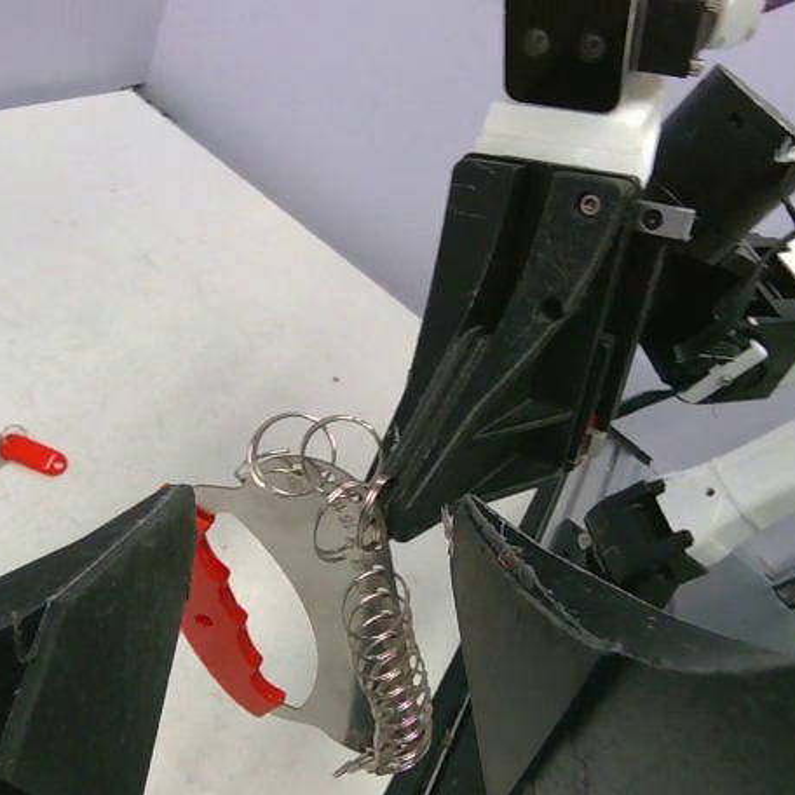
need to line the fingers up with the little red key, which way, left or right?
Answer: Left.
What's the along-axis gap between the gripper tips and the little red key? A rough figure will do.
Answer: 0.21m.
